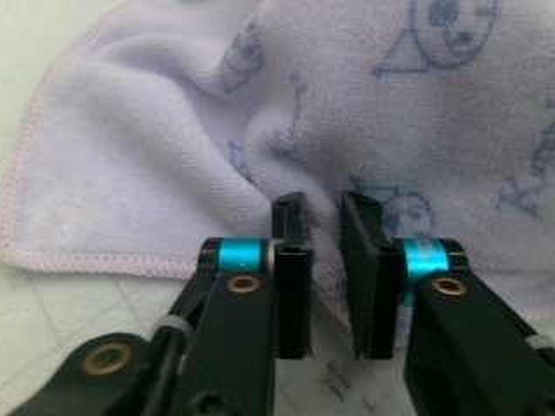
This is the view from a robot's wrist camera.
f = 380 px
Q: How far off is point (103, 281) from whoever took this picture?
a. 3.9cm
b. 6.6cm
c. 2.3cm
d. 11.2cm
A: d. 11.2cm
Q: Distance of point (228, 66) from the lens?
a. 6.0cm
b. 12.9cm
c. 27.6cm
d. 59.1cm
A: b. 12.9cm
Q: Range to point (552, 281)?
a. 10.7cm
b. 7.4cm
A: a. 10.7cm
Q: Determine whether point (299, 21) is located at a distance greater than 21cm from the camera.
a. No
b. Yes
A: a. No
